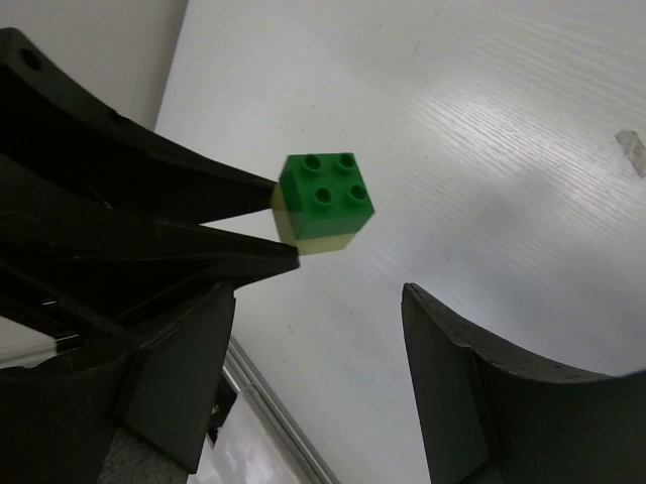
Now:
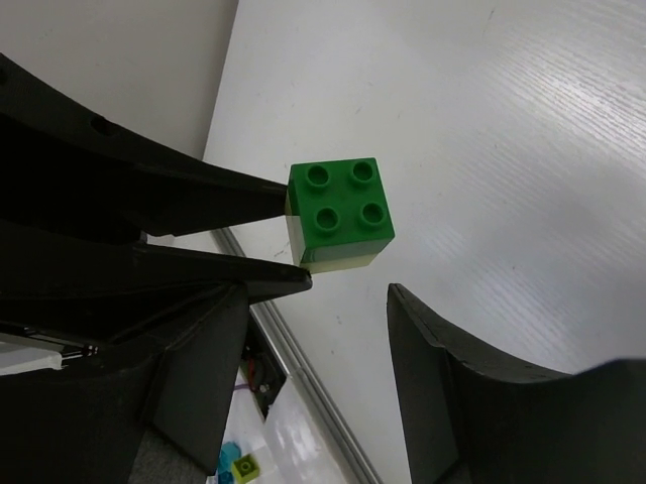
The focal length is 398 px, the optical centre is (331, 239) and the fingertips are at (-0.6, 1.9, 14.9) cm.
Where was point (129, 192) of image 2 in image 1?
[132, 179]
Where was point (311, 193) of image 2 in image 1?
[306, 177]
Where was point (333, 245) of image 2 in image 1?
[326, 219]
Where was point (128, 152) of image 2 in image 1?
[139, 140]
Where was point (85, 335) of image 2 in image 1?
[96, 309]
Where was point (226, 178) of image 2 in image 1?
[224, 171]
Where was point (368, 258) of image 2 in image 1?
[347, 238]
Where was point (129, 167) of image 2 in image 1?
[142, 155]
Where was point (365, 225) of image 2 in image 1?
[353, 201]
